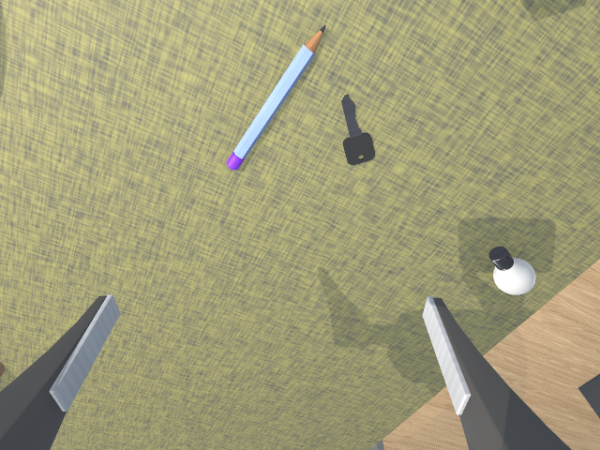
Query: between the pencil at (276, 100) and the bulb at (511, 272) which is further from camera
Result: The bulb is farther.
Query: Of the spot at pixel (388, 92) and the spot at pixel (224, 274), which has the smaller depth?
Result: The spot at pixel (388, 92) sits closer.
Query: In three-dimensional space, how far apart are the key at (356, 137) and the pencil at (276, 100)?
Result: Somewhere around 5.8 centimetres.
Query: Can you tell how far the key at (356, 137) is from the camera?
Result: That's 24.2 centimetres.
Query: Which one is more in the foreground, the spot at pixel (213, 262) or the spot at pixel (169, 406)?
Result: the spot at pixel (213, 262)
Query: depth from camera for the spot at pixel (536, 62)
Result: It's 22.1 centimetres away.
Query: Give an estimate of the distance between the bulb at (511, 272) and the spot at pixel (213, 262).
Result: 23.4 centimetres or so.
